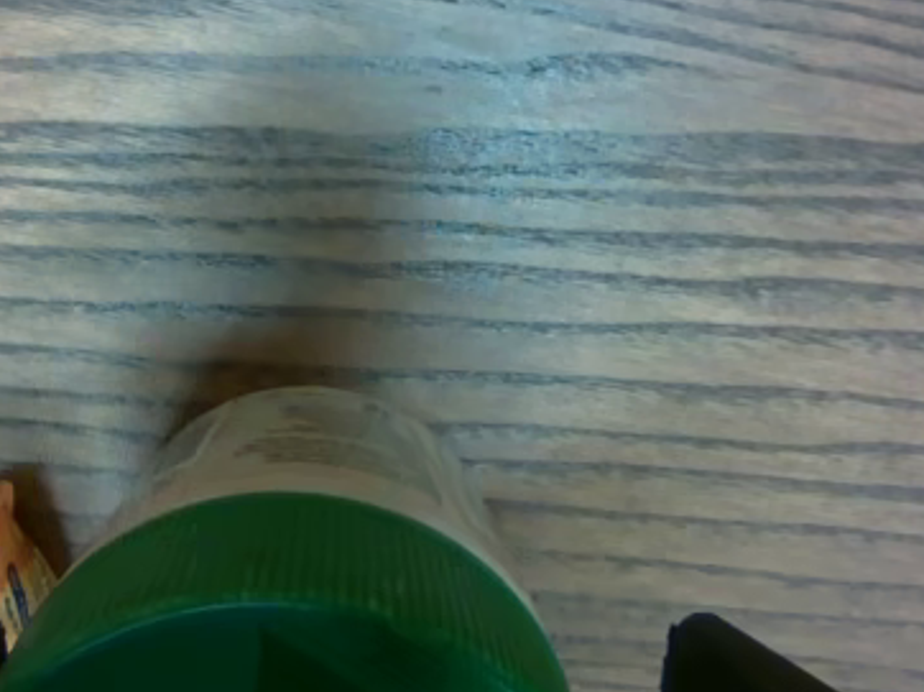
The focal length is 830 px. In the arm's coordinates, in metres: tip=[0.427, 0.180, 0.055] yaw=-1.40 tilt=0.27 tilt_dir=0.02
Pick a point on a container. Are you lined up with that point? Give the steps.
Container: pixel (284, 657)
Going straight down, the gripper lands at: (351, 653)
Offset right in the image ≈ -0.007 m
Offset up in the image ≈ 0.014 m
Image right, in the arm's axes = (cos(yaw), sin(yaw)) = (cos(-1.40), sin(-1.40)) = (0.170, -0.985)
Image up, in the arm's axes = (-sin(yaw), cos(yaw)) = (0.985, 0.170)
Move = offset right × image right + offset up × image up = -0.007 × (0.170, -0.985) + 0.014 × (0.985, 0.170) = (0.013, 0.009) m
Target = tip + move = (0.427, 0.180) + (0.013, 0.009) = (0.440, 0.189) m
Distance to move = √(0.013² + 0.009²) = 0.016 m
Lined up (within 0.02 m)? 0.016 < 0.02, so yes
